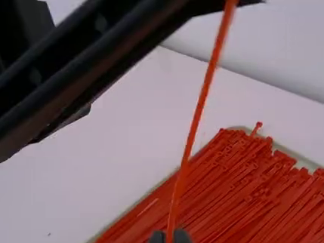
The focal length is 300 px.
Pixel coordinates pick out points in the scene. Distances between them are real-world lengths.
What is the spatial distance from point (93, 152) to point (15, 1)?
54.7cm

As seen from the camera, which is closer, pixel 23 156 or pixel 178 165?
pixel 178 165

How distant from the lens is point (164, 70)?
2.477 feet

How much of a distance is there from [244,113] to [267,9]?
18.6 centimetres

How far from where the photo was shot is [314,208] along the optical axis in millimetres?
369

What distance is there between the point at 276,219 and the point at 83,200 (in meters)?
0.315

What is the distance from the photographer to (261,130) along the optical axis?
50.7 cm

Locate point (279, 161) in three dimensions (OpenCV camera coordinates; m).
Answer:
(0.177, 0.060, 0.441)

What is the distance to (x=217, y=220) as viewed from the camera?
0.397 meters

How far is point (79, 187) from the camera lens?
21.10 inches

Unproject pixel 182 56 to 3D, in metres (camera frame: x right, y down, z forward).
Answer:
(0.053, -0.167, 0.779)

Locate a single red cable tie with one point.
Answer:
(199, 110)

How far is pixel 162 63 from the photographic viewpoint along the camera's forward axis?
782 millimetres

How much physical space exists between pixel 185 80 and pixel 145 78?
0.113 meters

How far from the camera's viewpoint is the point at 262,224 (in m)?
0.372

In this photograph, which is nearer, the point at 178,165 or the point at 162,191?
the point at 162,191

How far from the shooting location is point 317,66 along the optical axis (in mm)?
503

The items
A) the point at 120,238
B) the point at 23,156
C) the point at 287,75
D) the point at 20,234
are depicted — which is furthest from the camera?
the point at 23,156
